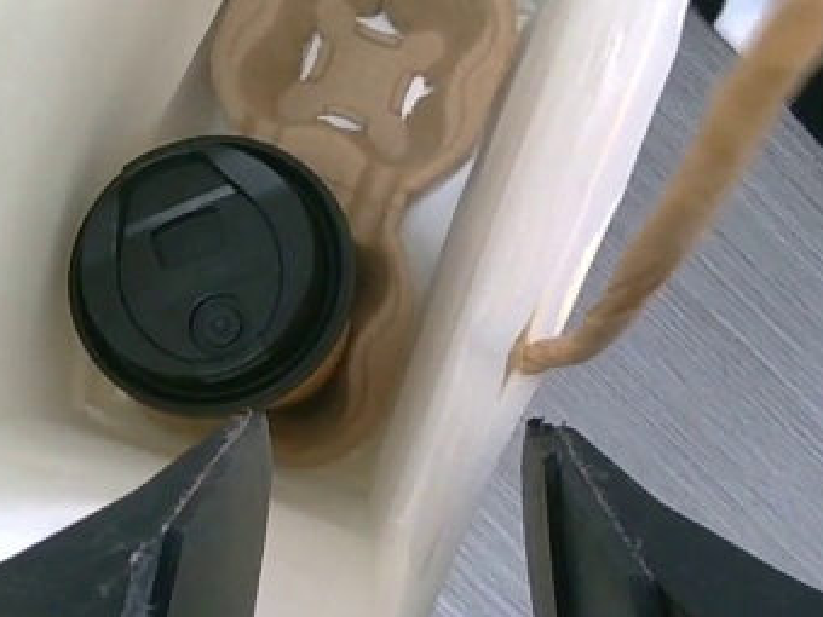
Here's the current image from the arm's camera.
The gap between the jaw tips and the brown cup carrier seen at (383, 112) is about 9.4 inches.
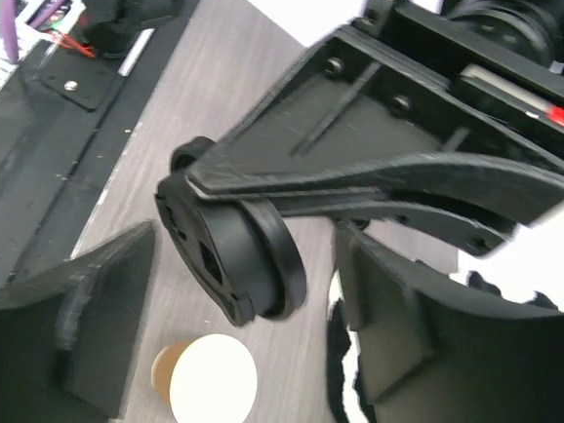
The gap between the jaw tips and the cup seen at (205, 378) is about 10.1 inches.
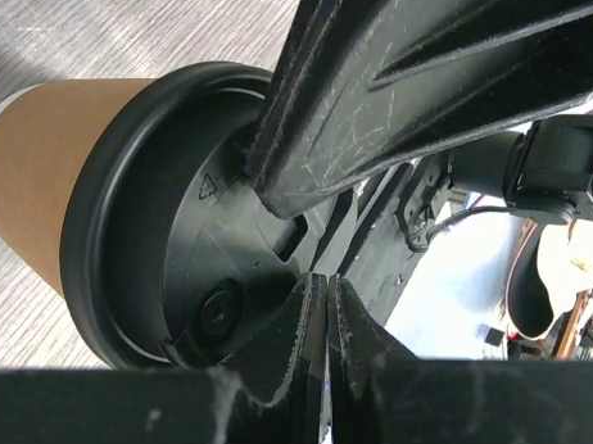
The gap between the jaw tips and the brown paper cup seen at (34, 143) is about 3.4 inches.
